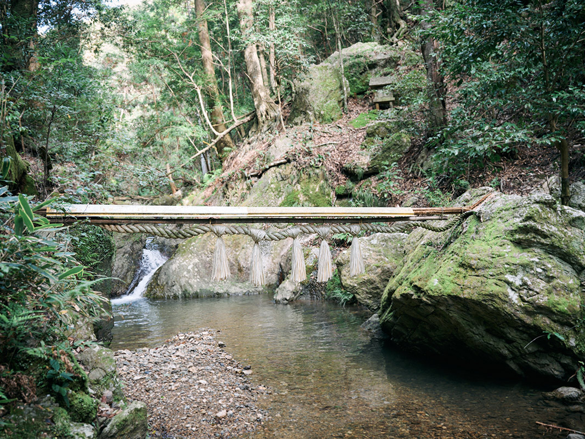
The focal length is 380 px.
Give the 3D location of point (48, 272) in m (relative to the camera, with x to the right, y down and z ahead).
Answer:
(-1.62, 0.35, 2.53)

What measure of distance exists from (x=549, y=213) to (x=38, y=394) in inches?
203

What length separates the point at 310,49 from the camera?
1868 cm

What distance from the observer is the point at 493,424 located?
3529 mm

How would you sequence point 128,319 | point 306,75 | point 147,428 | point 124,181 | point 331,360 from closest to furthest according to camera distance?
point 147,428 < point 331,360 < point 128,319 < point 124,181 < point 306,75

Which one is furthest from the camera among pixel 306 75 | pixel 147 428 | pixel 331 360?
pixel 306 75

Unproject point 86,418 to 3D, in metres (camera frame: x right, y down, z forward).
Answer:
(-1.47, 1.42, 2.71)

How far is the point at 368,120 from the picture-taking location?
13.0 metres

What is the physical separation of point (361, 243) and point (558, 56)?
447cm

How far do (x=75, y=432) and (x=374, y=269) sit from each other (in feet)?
18.7

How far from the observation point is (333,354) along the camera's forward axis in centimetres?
562

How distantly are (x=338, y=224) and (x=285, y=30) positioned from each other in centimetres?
1130

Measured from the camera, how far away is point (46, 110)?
22.5ft

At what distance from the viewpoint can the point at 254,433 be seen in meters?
3.55

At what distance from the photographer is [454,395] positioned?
4139 mm

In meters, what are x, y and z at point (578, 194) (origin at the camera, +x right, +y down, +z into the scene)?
(4.68, -0.41, 6.17)

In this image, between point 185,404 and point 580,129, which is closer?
point 185,404

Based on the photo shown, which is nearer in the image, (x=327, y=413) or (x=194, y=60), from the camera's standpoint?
(x=327, y=413)

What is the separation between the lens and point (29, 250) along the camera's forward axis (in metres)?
2.50

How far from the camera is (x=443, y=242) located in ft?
16.9

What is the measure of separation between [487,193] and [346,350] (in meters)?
3.01

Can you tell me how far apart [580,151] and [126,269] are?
12167 millimetres
